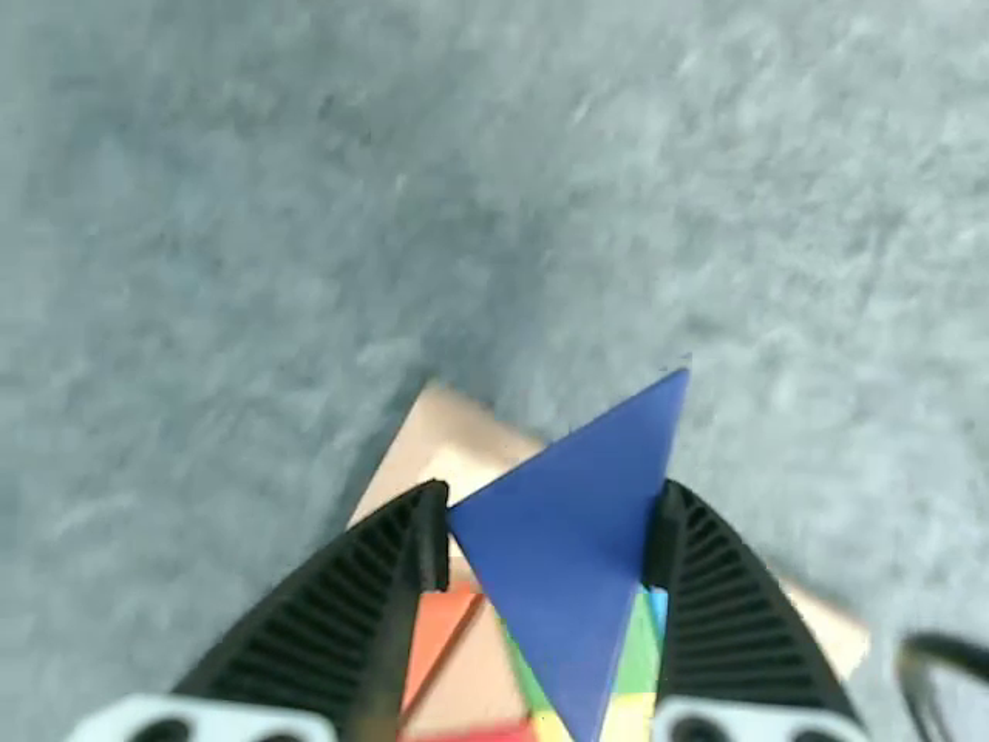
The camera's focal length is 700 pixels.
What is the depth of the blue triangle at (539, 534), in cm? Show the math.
Physical span ~ 3.3 cm
Edges: (450, 514), (641, 558)
Apparent span = sqrt((641 - 450)**2 + (558 - 514)**2) = 196 px
Depth = focal length * physical span / apparent span = 700 * 3.3 / 196 = 11.8 cm
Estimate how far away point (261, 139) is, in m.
0.163
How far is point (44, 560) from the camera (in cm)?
18.4
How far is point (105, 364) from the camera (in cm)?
17.4
